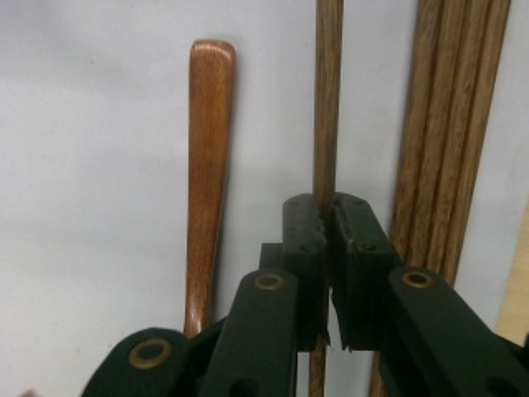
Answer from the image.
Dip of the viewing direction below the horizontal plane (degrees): 77
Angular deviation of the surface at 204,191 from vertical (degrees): 88
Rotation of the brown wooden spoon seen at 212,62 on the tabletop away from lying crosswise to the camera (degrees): 86
